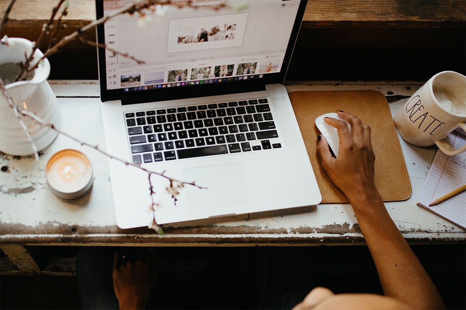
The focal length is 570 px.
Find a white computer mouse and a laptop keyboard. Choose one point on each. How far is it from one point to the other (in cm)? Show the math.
White computer mouse: at (330, 131), depth ≈ 107.7 cm
Laptop keyboard: at (201, 130), depth ≈ 103.5 cm
Difference across the image ≈ 24.0 cm
Depth difference = 107.7 - 103.5 = 4.2 cm
Distance = √(difference across the image² + depth difference²) = √(24.0² + 4.2²) = 24.4 cm
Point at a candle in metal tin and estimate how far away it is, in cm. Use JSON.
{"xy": [69, 174], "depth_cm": 95.6}
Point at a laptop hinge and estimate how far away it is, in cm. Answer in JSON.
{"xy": [192, 93], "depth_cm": 106.2}
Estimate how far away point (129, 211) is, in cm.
95.8
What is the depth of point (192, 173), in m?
1.001
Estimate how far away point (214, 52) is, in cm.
99.6
